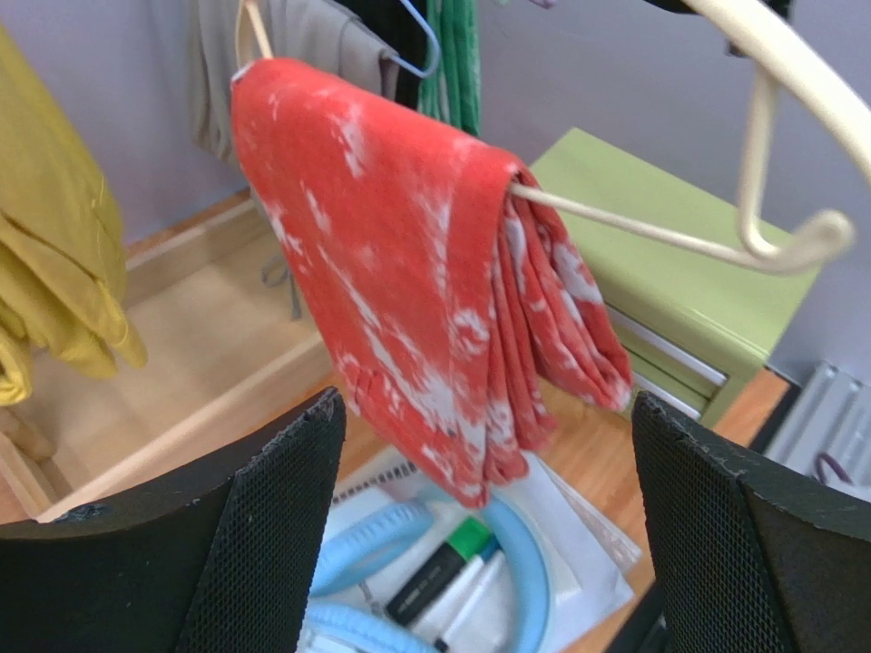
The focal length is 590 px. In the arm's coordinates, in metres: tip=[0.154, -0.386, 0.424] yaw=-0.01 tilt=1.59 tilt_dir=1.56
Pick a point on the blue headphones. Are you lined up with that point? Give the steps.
Blue headphones: at (375, 540)
Spot straight below the gripper: below the image
Offset right in the image ~ -0.059 m
Offset up in the image ~ 0.084 m
Image right, in the arm's axes = (cos(yaw), sin(yaw)) = (cos(-0.01), sin(-0.01)) = (1.000, -0.010)
Image up, in the arm's axes = (-sin(yaw), cos(yaw)) = (0.010, 1.000)
Move = offset right * image right + offset up * image up = -0.059 * (1.000, -0.010) + 0.084 * (0.010, 1.000) = (-0.058, 0.085) m
New position = tip + move = (0.154, -0.386) + (-0.058, 0.085) = (0.096, -0.301) m
Distance to move = sqrt((-0.058)**2 + 0.085**2) = 0.103 m
Lined up (within 0.02 m)? 0.103 >= 0.02, so no
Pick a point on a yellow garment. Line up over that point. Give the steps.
Yellow garment: at (12, 228)
Spot straight below the gripper: below the image
Offset right in the image ~ -0.268 m
Offset up in the image ~ 0.181 m
Image right, in the arm's axes = (cos(yaw), sin(yaw)) = (cos(-0.01), sin(-0.01)) = (1.000, -0.010)
Image up, in the arm's axes = (-sin(yaw), cos(yaw)) = (0.010, 1.000)
Move = offset right * image right + offset up * image up = -0.268 * (1.000, -0.010) + 0.181 * (0.010, 1.000) = (-0.266, 0.184) m
New position = tip + move = (0.154, -0.386) + (-0.266, 0.184) = (-0.112, -0.202) m
Distance to move = sqrt((-0.266)**2 + 0.184**2) = 0.323 m
Already lined up (within 0.02 m)? 0.323 >= 0.02, so no
